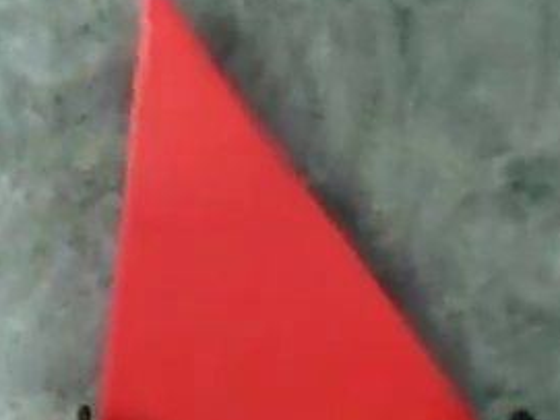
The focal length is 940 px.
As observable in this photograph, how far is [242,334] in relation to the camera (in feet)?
0.364

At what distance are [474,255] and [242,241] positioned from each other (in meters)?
0.029

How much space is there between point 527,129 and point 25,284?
63 mm

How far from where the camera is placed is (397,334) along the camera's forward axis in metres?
0.113

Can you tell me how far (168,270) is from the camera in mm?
109

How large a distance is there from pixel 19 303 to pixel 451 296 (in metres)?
0.054

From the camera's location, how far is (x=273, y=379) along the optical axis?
112mm

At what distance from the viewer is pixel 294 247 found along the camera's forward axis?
0.360 ft

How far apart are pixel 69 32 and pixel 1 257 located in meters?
0.029

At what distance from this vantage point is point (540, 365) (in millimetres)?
121

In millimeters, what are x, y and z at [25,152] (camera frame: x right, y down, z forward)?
(-31, -7, 114)

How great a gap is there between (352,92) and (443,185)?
0.016 m

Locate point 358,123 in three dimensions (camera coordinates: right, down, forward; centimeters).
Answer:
(0.9, -1.0, 11.4)

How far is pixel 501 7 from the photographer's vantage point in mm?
114

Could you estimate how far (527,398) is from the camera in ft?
0.400

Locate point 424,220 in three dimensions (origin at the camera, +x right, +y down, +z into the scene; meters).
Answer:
(0.017, 0.001, 0.117)

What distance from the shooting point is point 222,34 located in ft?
0.369

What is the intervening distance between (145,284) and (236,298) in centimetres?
1.1
